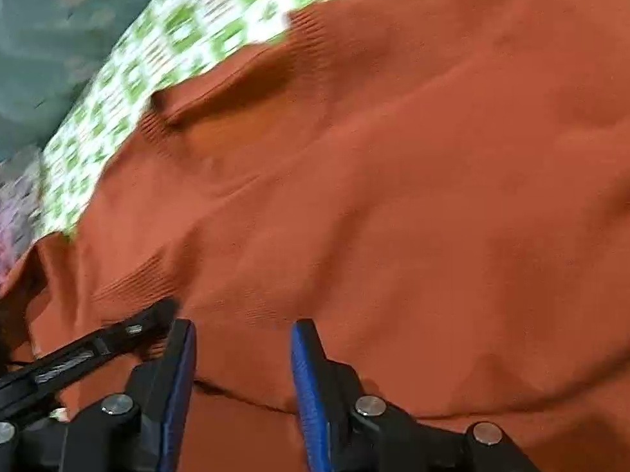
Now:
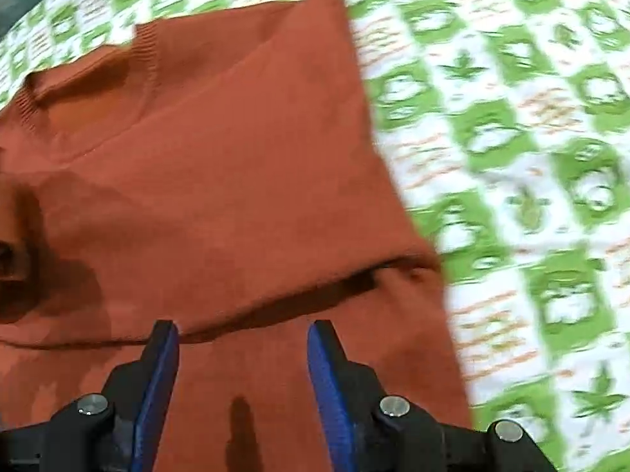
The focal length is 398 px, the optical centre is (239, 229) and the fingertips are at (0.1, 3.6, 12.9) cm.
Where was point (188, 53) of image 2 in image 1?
[369, 41]
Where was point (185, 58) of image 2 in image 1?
[365, 48]
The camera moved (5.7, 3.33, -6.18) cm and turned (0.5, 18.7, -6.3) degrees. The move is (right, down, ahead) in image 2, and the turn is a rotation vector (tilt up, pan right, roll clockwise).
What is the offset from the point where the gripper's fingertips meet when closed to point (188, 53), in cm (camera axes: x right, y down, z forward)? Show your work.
In image 1: (369, 41)
Lens distortion: too large to triangulate
Depth by eye ≈ 28.2 cm
Right of the camera ≈ -3.9 cm
Down from the camera ≈ -13.6 cm
From the fingertips = (right, down, depth) - fingertips = (-3.9, -13.6, 28.2) - (0.1, 3.6, 12.9) = (-4.0, -17.2, 15.3) cm
If I closed now, would that point be between the fingertips? no
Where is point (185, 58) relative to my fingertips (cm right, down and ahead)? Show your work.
In image 1: (365, 48)
Lens distortion: too large to triangulate
Depth by eye ≈ 28.3 cm
Right of the camera ≈ -4.2 cm
Down from the camera ≈ -13.2 cm
From the fingertips = (right, down, depth) - fingertips = (-4.2, -13.2, 28.3) - (0.1, 3.6, 12.9) = (-4.3, -16.8, 15.4) cm
If I closed now, would that point be between the fingertips? no
